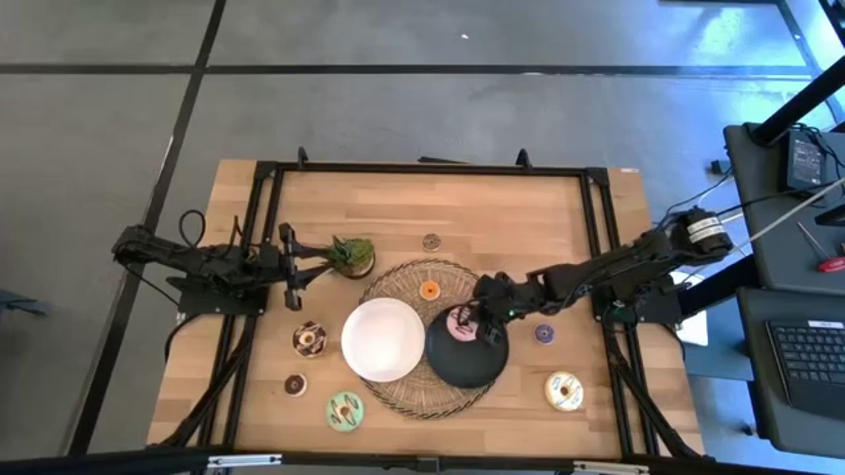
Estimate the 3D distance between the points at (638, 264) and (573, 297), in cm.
13.0
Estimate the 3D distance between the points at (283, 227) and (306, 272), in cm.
10.8
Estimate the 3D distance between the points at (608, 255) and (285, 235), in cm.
62.4
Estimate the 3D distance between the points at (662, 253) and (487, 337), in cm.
35.8
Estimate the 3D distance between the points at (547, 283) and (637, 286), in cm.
22.4
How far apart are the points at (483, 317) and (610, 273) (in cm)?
29.0
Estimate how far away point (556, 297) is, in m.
0.784
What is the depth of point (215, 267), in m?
0.777
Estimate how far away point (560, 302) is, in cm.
78.5
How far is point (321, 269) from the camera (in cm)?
86.8
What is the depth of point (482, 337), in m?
0.857
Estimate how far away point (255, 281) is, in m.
0.855
